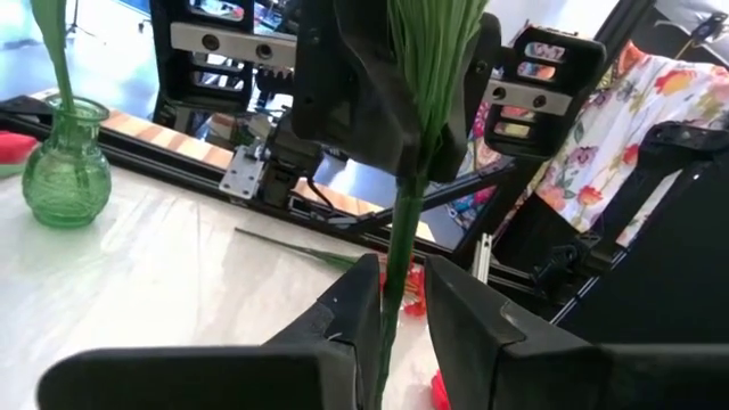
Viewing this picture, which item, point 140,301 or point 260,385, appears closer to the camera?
point 260,385

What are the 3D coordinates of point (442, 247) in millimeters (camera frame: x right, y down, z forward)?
(149, 78, 740)

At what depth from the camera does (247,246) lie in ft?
1.662

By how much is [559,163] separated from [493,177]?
7.448 feet

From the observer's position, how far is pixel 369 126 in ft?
0.385

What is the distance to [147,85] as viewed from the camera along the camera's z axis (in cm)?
283.9

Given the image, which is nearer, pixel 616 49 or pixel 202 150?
pixel 616 49

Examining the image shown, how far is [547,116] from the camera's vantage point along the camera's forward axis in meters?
0.180

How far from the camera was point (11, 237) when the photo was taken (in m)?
0.357

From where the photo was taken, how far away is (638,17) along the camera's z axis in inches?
20.14

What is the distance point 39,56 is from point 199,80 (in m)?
3.289

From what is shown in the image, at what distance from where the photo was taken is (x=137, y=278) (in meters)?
0.383

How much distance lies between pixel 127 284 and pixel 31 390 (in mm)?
121

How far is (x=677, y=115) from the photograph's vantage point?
2003mm

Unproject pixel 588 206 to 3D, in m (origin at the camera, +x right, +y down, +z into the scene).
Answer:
(1.392, -0.012, 2.319)

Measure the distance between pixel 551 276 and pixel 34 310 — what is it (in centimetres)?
81.1

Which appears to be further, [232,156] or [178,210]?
[232,156]

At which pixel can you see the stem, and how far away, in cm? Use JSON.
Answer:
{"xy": [395, 273], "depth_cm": 10.7}
